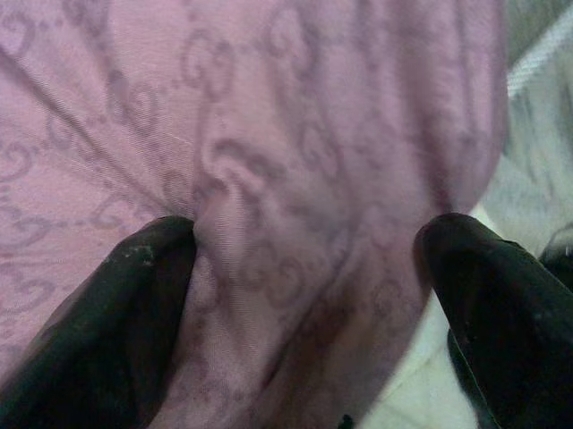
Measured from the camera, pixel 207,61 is 8.0 centimeters away.
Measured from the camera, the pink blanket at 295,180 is 8.4 centimeters away.
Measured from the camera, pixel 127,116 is 8.6 centimeters away.
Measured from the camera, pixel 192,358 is 8.3 centimeters away.
